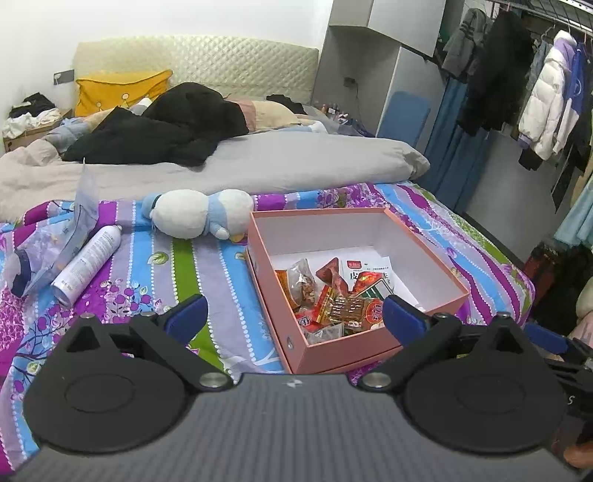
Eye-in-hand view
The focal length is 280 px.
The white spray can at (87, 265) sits 419 mm from the camera.
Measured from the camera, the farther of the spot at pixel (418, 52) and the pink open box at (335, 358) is the spot at pixel (418, 52).
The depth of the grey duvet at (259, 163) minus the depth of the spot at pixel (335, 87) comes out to -1250 mm.
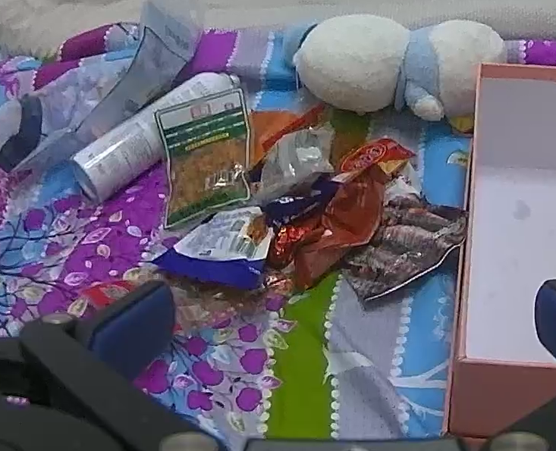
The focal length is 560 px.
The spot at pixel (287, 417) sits 379 mm from the camera.
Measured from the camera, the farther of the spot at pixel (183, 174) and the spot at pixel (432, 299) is the spot at pixel (183, 174).
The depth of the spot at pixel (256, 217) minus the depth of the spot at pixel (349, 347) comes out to 74 mm.
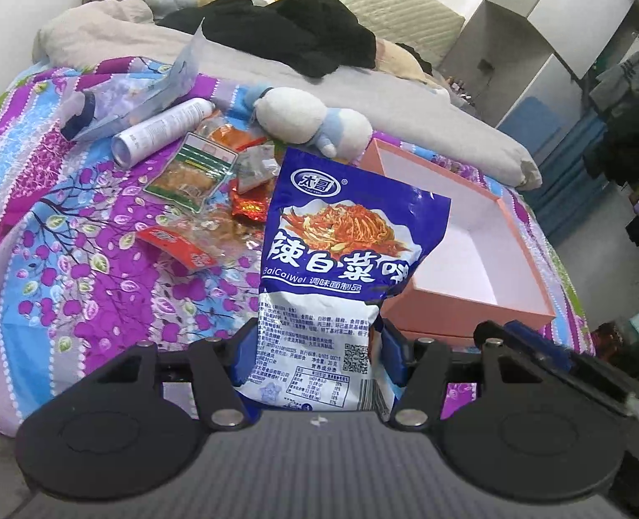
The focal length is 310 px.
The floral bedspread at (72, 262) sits 280 mm from the camera.
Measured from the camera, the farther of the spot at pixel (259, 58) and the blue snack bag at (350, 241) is the spot at pixel (259, 58).
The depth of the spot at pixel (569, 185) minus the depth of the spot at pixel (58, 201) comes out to 1540 mm.
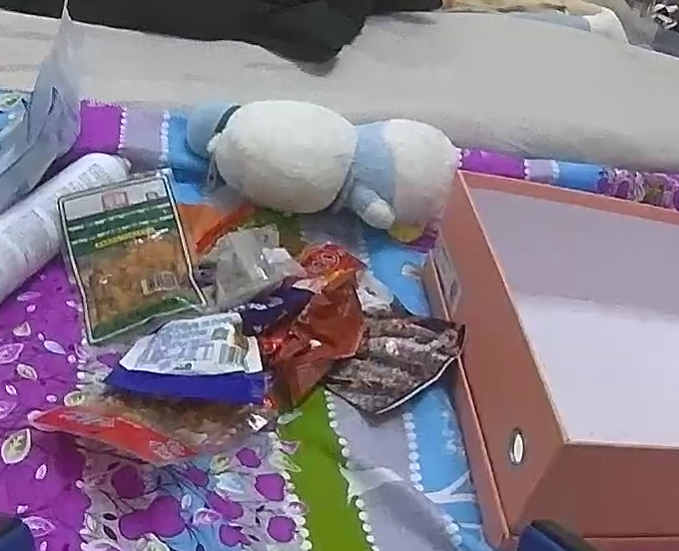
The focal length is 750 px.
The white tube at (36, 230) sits 572 mm from the camera.
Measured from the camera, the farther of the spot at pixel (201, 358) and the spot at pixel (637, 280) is the spot at pixel (637, 280).
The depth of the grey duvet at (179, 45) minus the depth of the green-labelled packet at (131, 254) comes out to 295 mm.
